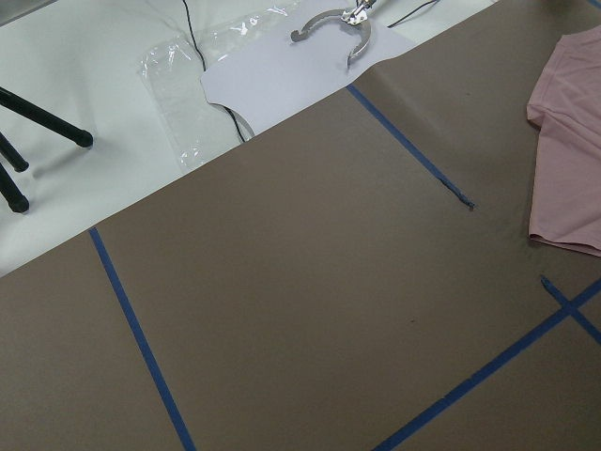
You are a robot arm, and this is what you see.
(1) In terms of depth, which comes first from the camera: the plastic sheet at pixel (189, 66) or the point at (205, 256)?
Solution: point at (205, 256)
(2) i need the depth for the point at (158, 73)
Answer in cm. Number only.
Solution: 82.6
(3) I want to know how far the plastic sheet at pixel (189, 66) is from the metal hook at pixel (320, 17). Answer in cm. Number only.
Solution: 26.8
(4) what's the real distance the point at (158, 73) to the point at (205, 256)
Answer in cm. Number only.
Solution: 47.0
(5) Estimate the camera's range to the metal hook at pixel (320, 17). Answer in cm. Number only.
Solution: 83.7
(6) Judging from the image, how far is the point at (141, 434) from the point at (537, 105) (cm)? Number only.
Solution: 61.9
